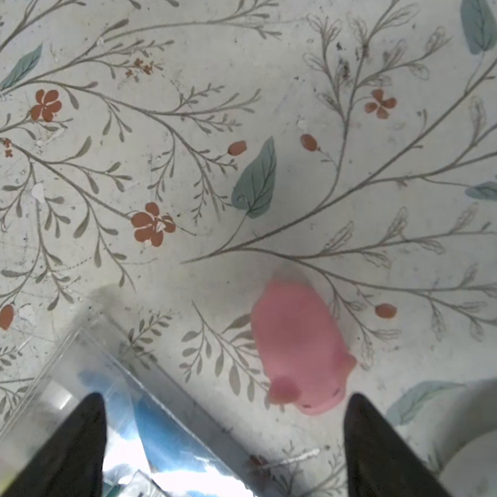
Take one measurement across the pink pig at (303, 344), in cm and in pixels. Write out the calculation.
True size ≈ 3.0 cm
Endpoints: (259, 356), (341, 335)
Size in pixels = √((341 − 259)² + (356 − 335)²) = 85 px
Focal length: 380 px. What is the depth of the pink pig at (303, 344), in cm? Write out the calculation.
Distance from the camera = focal length × true size ÷ size in pixels = 380 × 3.0 ÷ 85 = 13.4 cm
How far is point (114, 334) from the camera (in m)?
0.167
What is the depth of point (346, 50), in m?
0.166
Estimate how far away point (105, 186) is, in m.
0.176
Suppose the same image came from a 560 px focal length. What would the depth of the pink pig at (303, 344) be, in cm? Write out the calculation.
Distance from the camera = focal length × true size ÷ size in pixels = 560 × 3.0 ÷ 85 = 19.8 cm
